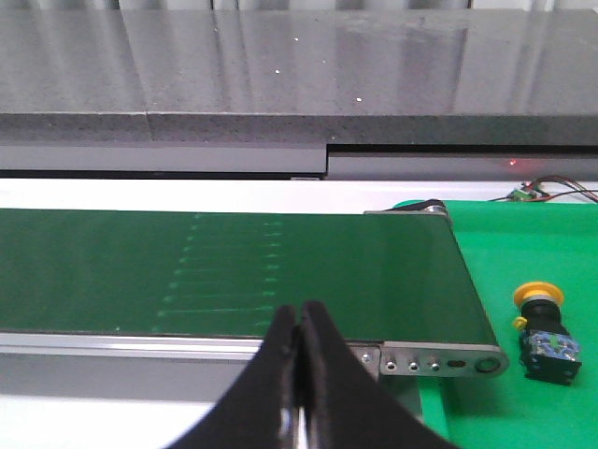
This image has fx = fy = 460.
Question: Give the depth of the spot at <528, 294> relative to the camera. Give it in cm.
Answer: Its depth is about 39.1 cm.

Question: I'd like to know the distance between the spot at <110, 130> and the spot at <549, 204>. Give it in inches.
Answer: About 20.6 in, straight-line.

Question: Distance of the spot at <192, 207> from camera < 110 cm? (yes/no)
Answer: Yes.

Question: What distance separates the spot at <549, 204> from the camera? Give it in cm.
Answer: Maybe 49.6 cm.

